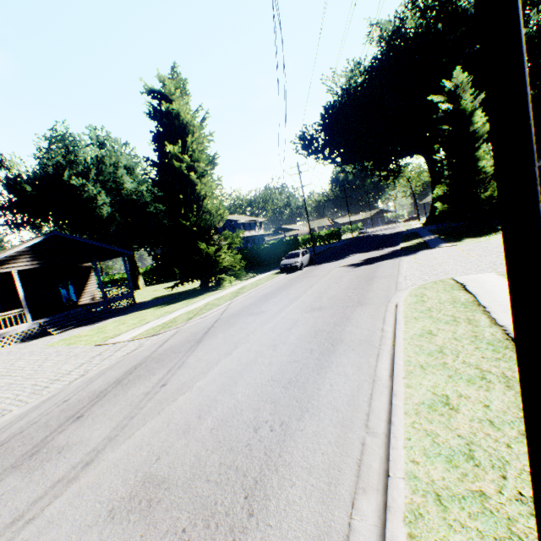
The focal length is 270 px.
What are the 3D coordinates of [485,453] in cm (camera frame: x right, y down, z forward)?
(246, 209, 309)

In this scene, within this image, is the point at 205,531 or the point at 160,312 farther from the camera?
the point at 160,312

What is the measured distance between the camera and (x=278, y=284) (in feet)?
61.1

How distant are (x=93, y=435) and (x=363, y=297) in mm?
9403

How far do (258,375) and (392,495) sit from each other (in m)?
3.76

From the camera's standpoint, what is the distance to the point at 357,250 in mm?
30188

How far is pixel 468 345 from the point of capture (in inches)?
215

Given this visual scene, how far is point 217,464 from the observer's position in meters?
3.89

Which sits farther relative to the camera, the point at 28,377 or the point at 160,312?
the point at 160,312

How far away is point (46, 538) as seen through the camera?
3.28m

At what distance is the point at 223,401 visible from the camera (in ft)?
17.9

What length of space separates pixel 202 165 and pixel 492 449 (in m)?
22.8

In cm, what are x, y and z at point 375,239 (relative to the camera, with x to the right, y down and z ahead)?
(1594, -467, 4097)

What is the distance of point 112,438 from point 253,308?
8309 mm

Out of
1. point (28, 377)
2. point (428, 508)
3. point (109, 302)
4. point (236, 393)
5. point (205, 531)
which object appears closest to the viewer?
point (428, 508)

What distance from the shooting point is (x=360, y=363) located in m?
5.86

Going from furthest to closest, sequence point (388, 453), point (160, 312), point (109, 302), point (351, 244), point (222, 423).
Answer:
point (351, 244) > point (109, 302) > point (160, 312) > point (222, 423) > point (388, 453)

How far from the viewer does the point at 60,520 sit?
3.51 m

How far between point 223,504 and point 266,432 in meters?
1.21

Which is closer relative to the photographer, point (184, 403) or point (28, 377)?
point (184, 403)

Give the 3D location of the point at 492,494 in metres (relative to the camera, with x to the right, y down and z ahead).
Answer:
(2.17, 2.20, 2.65)

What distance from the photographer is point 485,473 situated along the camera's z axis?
2867mm

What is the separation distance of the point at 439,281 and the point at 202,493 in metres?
10.7
